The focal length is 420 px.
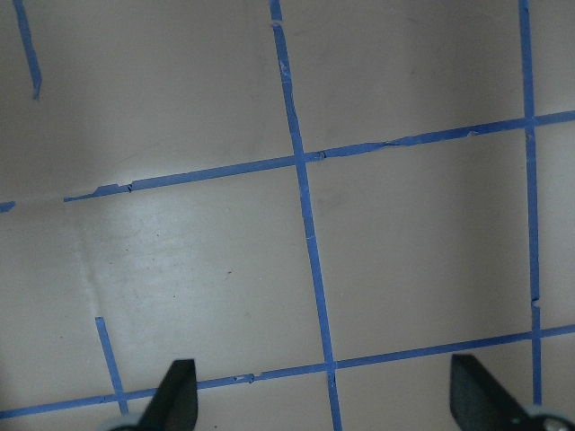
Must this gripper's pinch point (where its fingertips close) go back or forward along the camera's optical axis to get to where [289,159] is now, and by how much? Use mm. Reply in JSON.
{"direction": "forward", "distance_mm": 271}

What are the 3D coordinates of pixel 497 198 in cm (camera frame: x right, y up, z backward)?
(21.8, 1.5, -44.3)

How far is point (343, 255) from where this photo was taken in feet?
1.488

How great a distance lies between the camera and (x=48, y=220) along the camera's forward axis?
0.440 metres

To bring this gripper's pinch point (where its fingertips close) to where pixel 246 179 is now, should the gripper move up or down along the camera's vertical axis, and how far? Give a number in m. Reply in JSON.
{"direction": "up", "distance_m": 0.095}

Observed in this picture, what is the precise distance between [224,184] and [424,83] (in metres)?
0.228

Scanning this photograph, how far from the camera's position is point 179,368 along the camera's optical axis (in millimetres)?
136

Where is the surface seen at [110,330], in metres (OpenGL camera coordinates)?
(-0.204, -0.133, -0.467)

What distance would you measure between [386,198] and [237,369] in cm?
25.8

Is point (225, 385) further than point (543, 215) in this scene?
Yes

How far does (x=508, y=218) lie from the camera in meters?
0.448

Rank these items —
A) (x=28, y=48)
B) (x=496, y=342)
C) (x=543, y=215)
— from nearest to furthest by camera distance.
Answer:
(x=28, y=48), (x=543, y=215), (x=496, y=342)

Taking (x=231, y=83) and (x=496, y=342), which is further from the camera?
(x=496, y=342)

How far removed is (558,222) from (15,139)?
22.76 inches

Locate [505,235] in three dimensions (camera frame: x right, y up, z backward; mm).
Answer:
(232, -25, -452)

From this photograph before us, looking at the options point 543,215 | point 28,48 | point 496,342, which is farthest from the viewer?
point 496,342

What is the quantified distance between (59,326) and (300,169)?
12.67 inches

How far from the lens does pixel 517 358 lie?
0.483 m

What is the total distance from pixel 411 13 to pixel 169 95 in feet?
0.823

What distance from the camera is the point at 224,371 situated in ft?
1.573

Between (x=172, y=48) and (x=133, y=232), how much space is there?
19.3cm

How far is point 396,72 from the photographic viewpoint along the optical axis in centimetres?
41.5

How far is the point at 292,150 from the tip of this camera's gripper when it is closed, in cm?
29.7

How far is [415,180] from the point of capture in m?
0.438

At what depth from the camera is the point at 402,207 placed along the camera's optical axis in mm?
444

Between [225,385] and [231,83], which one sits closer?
[231,83]

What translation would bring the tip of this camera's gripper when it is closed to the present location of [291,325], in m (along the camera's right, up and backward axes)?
(-0.012, -0.067, -0.310)
